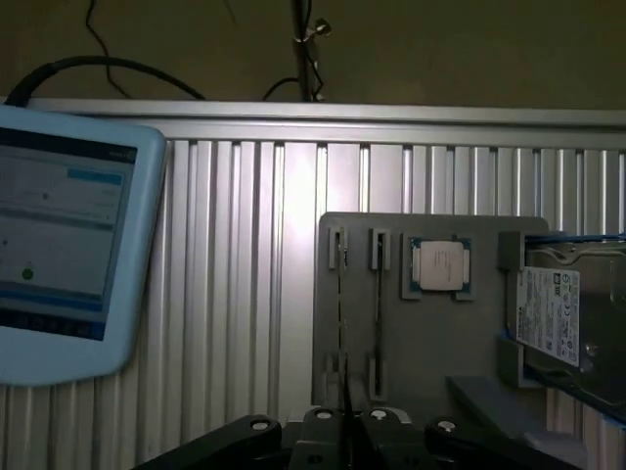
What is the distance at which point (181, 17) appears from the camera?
1.240m

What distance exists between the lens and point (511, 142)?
0.356 metres

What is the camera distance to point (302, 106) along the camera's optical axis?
356 mm

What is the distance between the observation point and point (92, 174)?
0.325 m

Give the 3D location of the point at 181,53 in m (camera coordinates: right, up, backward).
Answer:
(-0.421, 0.599, -1.229)

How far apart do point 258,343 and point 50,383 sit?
0.562 ft

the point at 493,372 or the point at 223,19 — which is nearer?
the point at 493,372

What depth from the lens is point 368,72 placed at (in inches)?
48.58

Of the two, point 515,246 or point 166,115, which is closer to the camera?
point 515,246

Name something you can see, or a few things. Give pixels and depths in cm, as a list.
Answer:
- square silver processor chip (438, 264): 33.0 cm
- tablet (59, 245): 32.2 cm
- tray (430, 343): 34.1 cm
- boxed drive (552, 319): 27.1 cm

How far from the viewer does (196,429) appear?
1.143 feet

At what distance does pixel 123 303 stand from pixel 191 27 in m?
1.204

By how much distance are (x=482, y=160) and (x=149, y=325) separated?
0.344 m

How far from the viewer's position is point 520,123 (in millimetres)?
355

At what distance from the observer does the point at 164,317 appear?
0.354 m

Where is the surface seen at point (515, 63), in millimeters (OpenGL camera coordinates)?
(663, 574, -1239)

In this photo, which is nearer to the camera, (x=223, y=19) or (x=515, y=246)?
(x=515, y=246)

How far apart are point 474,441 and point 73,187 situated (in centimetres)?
34.9
